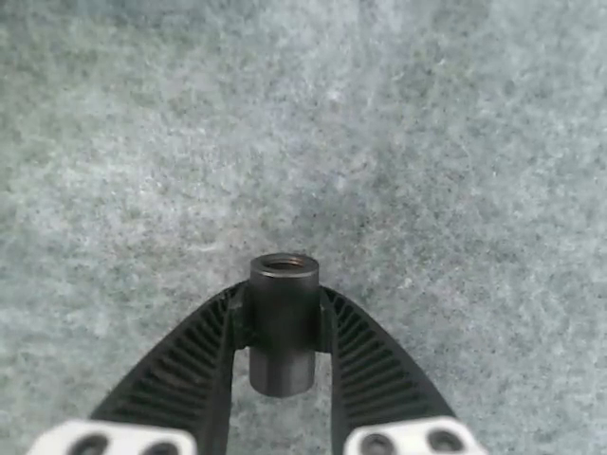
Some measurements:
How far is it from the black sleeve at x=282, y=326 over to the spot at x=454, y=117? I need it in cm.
8.7 centimetres

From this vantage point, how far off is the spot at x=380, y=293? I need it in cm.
14.2 centimetres

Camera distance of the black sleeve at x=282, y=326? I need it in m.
0.114 metres

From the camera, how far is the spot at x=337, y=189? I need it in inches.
5.4 inches

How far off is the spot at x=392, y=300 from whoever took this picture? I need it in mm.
143 millimetres

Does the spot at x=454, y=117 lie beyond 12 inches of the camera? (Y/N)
N

